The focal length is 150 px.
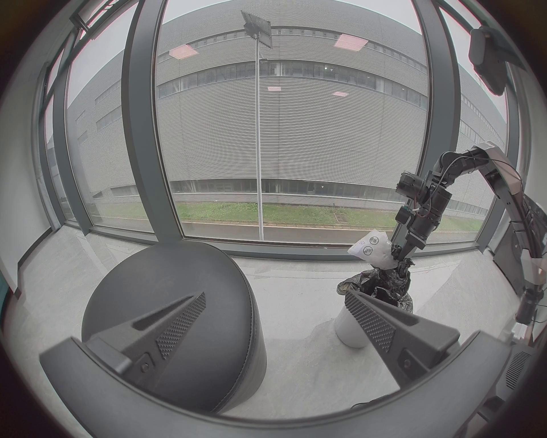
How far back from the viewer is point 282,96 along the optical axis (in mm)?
463

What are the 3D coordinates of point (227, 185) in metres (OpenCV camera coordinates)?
(-0.217, -0.160, 0.666)

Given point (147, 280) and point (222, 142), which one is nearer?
point (147, 280)

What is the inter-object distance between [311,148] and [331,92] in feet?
0.803

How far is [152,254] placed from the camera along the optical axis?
216mm

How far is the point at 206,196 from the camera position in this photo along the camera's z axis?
69.9 cm

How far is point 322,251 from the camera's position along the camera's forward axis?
2.611ft

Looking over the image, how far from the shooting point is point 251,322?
157 mm

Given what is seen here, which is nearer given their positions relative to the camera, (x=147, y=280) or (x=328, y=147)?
(x=147, y=280)

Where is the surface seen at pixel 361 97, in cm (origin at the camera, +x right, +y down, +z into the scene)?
(35.1, -49.1, 43.5)

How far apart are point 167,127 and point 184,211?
440 mm

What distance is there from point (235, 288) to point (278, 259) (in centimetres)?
62.1

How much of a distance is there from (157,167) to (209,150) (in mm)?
285

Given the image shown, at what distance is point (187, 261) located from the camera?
0.705 ft

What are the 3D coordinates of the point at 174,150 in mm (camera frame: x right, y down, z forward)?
(-471, -324, 577)

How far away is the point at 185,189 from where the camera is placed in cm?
68.1

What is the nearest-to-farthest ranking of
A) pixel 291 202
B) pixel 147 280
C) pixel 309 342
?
pixel 147 280 < pixel 309 342 < pixel 291 202

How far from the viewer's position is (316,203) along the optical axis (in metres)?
0.701

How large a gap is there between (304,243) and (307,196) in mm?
283

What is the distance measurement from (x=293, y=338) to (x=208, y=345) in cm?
47.1

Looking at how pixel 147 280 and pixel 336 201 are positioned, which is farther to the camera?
pixel 336 201

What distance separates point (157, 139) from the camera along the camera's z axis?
536 mm

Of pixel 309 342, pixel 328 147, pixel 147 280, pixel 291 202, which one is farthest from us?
pixel 291 202
